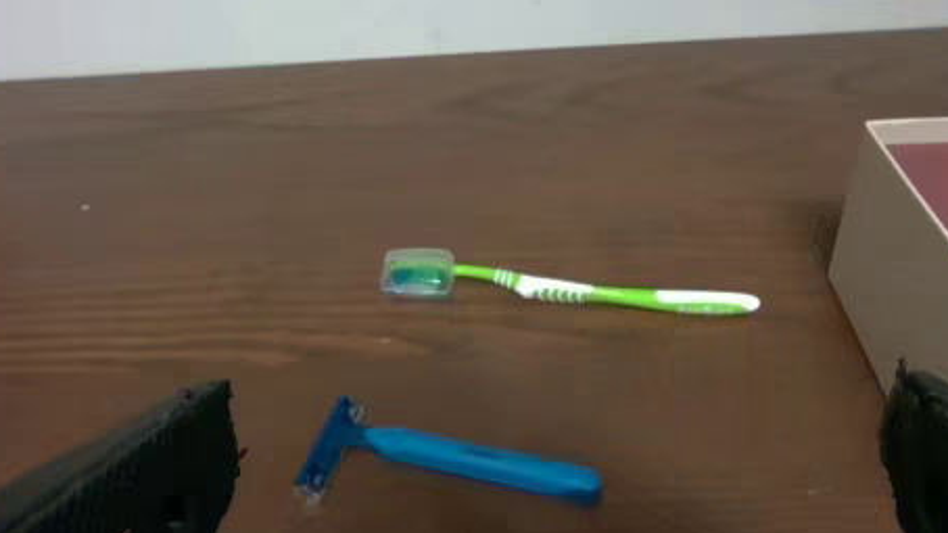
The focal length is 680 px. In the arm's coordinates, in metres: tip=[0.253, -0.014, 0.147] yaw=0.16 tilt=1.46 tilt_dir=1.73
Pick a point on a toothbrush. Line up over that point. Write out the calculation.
Toothbrush: at (422, 270)
Spot straight below the gripper: below the image
Offset right in the image: about -0.063 m
Offset up in the image: about 0.204 m
Image right, in the arm's axes = (cos(yaw), sin(yaw)) = (cos(0.16), sin(0.16)) = (0.987, 0.159)
Image up, in the arm's axes = (-sin(yaw), cos(yaw)) = (-0.159, 0.987)
Move = offset right * image right + offset up * image up = -0.063 * (0.987, 0.159) + 0.204 * (-0.159, 0.987) = (-0.095, 0.191) m
Target = tip + move = (0.253, -0.014) + (-0.095, 0.191) = (0.158, 0.177) m
Length of the move = sqrt((-0.095)^2 + 0.191^2) = 0.213 m
Lined up already (within 0.02 m)? 0.213 >= 0.02, so no
